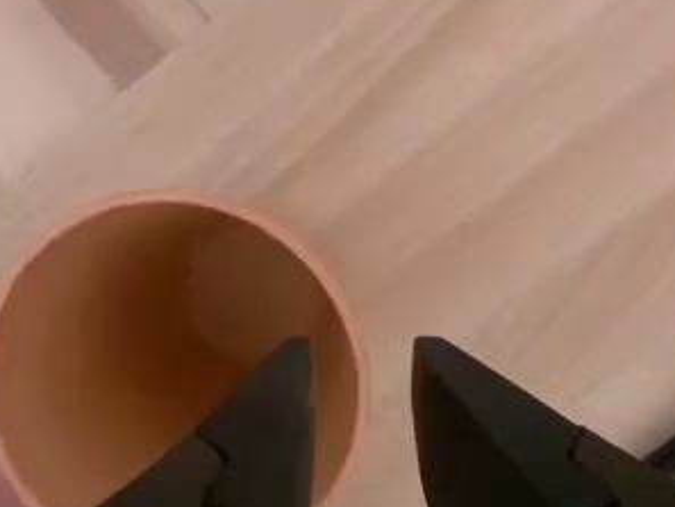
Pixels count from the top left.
(1) At what distance from the camera does the spot at pixel (655, 394) appear, in cm?
Solution: 32.2 cm.
(2) So is the spot at pixel (287, 494) further from the camera than 3 cm, would you say?
Solution: Yes.
(3) Tell me how far into the scene the spot at pixel (282, 439) sits, measured from the camera. (Unit: cm)
Solution: 7.5 cm.
(4) Is the spot at pixel (637, 333) more distant from the camera than 66 cm?
Solution: No.
(5) Distance of the spot at pixel (569, 253) from the lens, in cm?
Solution: 27.4 cm.
(6) Estimate the camera's range to the spot at pixel (544, 87). (Unit: cm)
Solution: 26.8 cm.
(7) Using depth, how far is the spot at pixel (544, 87) from the spot at pixel (569, 253), in cm?
Solution: 6.1 cm.
(8) What's the z-distance of the spot at pixel (330, 119) from the camera, in cm?
Solution: 27.1 cm.
